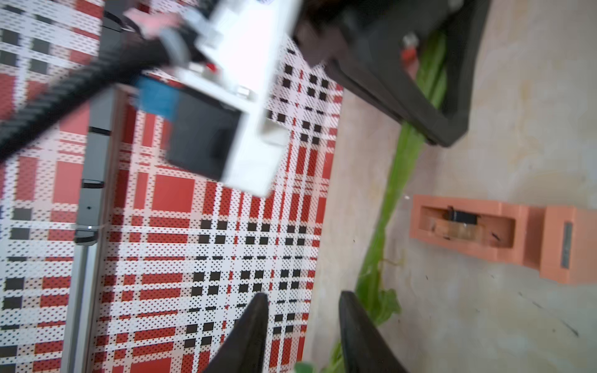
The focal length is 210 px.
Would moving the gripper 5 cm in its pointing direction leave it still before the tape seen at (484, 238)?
yes
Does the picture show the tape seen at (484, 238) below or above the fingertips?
above
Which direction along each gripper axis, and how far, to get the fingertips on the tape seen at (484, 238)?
149 mm to the right; 26 mm down; 71 mm forward
